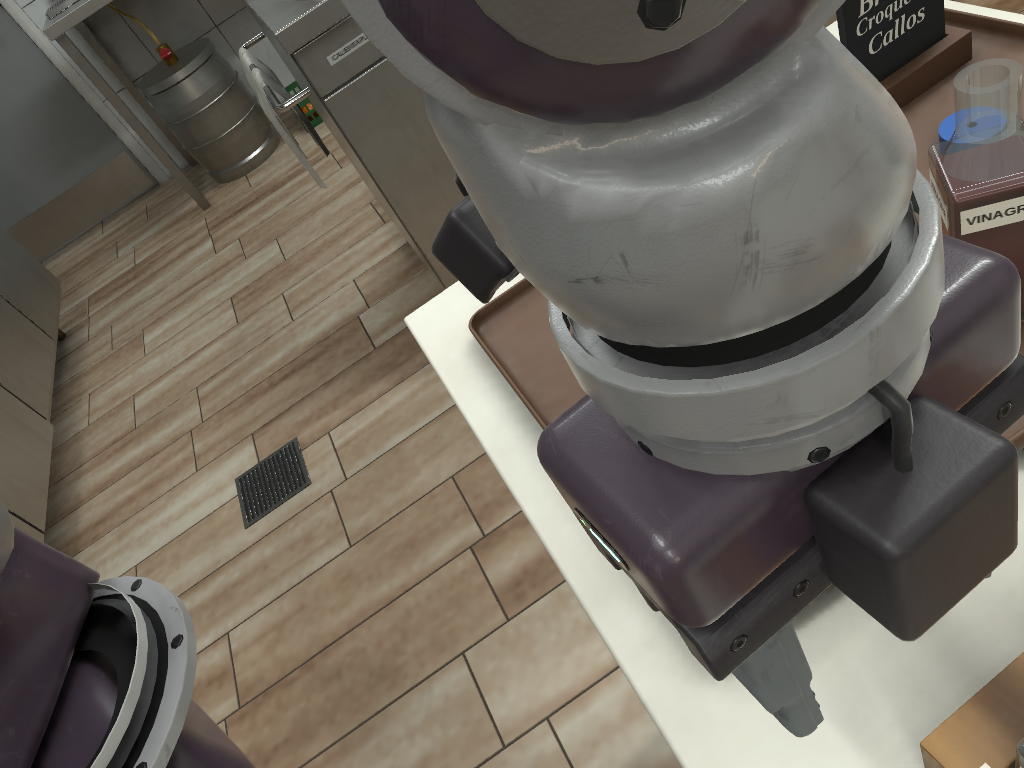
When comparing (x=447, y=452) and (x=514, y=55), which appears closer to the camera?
(x=514, y=55)

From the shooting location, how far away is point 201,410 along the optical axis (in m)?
2.399

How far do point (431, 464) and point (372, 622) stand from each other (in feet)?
1.270

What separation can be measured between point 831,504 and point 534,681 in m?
1.314

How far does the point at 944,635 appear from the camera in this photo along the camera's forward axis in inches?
12.83

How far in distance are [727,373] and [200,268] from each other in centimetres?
325.8

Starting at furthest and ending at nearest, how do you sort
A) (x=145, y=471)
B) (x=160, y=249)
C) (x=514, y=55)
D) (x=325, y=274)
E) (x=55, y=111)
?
(x=55, y=111) > (x=160, y=249) > (x=325, y=274) > (x=145, y=471) > (x=514, y=55)

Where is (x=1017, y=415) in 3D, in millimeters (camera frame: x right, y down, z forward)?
(115, 7, 177)

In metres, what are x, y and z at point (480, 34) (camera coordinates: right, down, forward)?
(-0.003, -0.037, 0.083)

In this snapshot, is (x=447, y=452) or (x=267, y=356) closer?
(x=447, y=452)

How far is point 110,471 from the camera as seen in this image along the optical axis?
2.394 meters

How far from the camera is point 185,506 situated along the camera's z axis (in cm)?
211.5

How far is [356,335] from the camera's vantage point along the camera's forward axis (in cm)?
230.3

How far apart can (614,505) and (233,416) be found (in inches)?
91.03

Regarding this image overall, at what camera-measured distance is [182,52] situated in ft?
11.203

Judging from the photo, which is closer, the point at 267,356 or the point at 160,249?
the point at 267,356

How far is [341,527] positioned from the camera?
180.7 centimetres

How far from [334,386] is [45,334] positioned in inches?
50.31

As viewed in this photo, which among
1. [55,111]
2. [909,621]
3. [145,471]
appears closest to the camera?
[909,621]

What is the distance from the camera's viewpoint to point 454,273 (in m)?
0.220

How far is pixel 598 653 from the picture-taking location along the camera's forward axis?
1340 millimetres

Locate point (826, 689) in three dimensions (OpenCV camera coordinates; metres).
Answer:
(0.134, 0.130, 0.332)

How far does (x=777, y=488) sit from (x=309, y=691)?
62.51 inches
